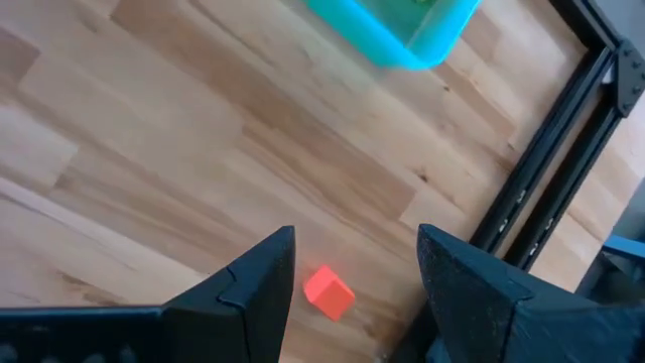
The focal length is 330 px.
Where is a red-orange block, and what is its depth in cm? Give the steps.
Pixel: (330, 295)
Edge pixels: (312, 277), (345, 310)
Span in pixels = √((345 - 312)² + (310 - 277)²) = 47 px
Real span ≈ 4.1 cm
Depth = focal length × real span / span in pixels = 330 × 4.1 / 47 = 28.8 cm
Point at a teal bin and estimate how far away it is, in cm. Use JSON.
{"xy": [404, 31], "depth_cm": 29.8}
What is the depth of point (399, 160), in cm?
32.4
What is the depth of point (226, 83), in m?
0.27
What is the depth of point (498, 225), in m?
0.35
